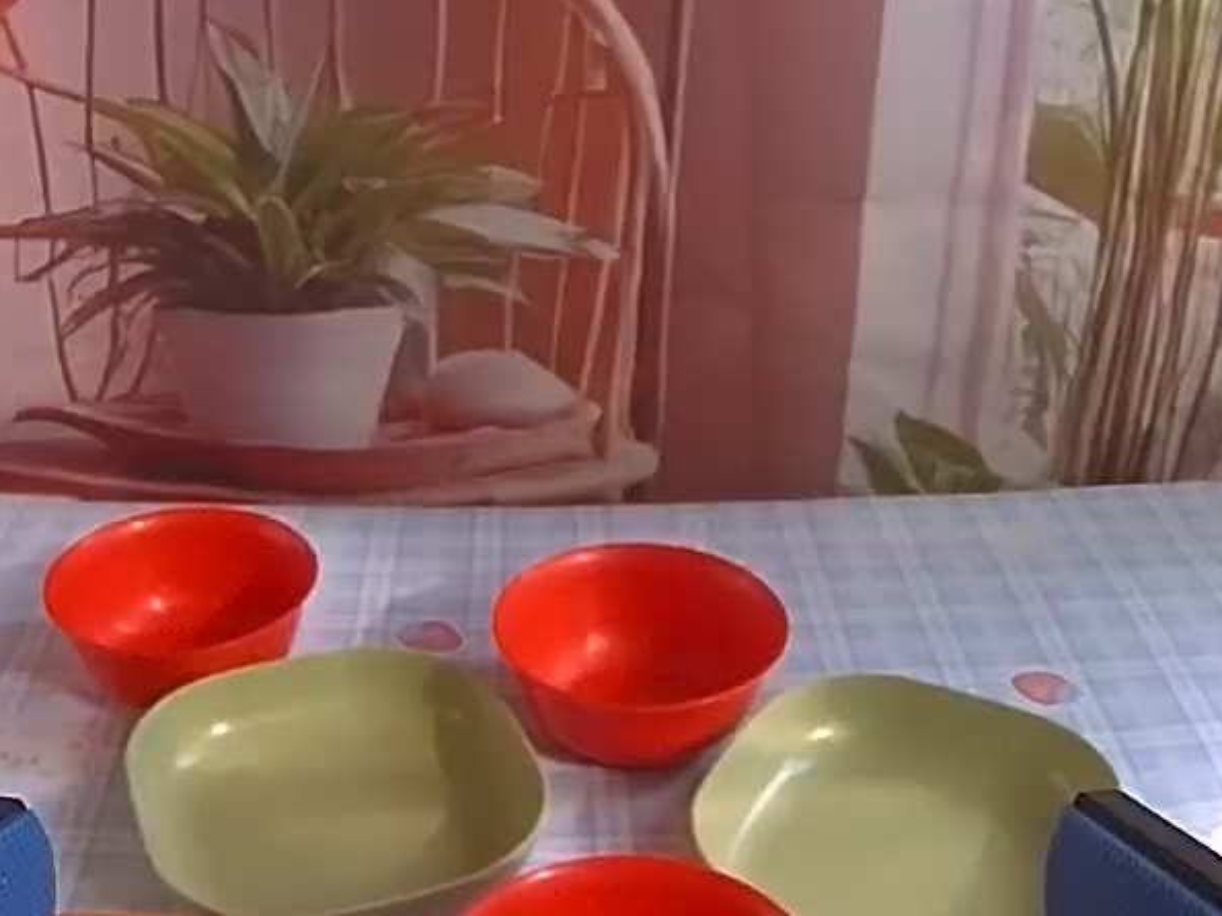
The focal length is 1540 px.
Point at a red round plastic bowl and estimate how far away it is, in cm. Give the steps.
Position in the image: (159, 600)
Edge pixels: (67, 636), (310, 548)
Size in pixels = √((310 - 67)² + (636 - 548)²) = 258 px
Actual size ≈ 11.4 cm
Distance = focal length × actual size / size in pixels = 1540 × 11.4 / 258 = 68.0 cm
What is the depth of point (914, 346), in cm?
89.7
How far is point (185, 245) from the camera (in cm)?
84.0
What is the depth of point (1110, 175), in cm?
84.3
